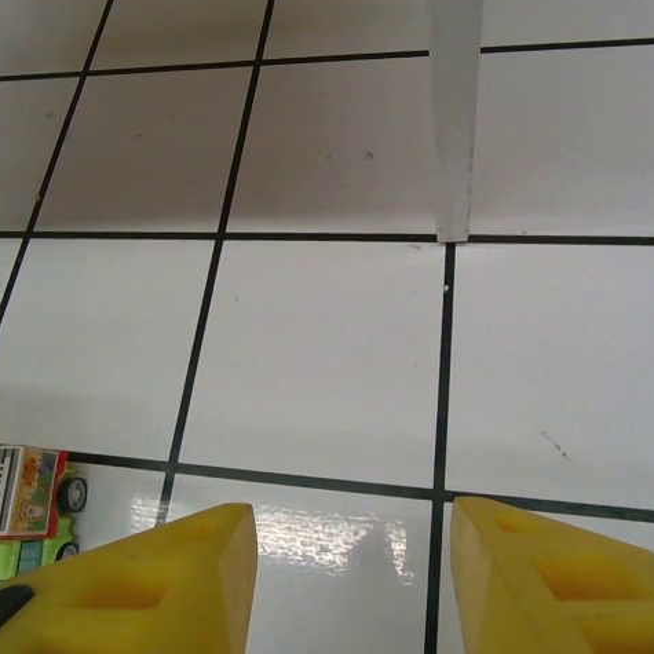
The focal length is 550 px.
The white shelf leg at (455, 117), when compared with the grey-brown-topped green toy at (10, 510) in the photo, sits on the right.
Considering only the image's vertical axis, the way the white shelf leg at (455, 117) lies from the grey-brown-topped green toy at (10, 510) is up.
